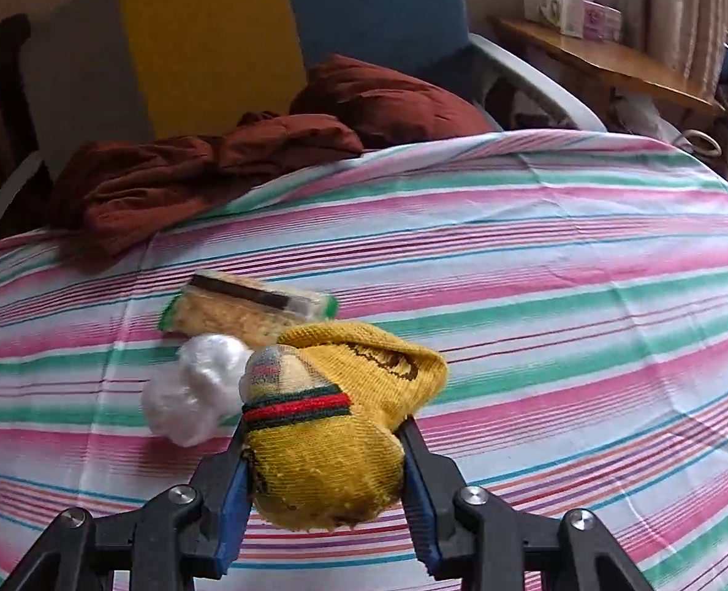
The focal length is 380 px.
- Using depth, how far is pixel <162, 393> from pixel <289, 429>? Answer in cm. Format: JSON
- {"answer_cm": 11.3}
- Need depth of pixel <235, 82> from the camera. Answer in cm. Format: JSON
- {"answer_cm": 69.9}
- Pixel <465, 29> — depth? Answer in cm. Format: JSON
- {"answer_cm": 66.8}
